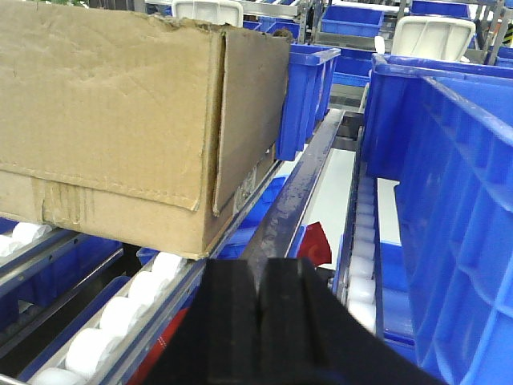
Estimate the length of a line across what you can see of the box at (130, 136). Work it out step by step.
Real span ≈ 19.4 cm
Opposite edges: (117, 239), (147, 15)
Span in the image = √((147 - 117)² + (239 - 15)²) = 226 px
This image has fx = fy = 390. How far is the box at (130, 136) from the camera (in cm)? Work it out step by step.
Distance from the camera = focal length · real span / span in the image = 390 · 19.4 / 226 = 33.5 cm
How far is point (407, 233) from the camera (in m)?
0.43
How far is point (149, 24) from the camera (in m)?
0.28
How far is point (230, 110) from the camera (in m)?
0.33
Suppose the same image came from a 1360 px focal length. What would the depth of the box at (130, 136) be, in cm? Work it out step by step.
Distance from the camera = focal length · real span / span in the image = 1360 · 19.4 / 226 = 116.7 cm
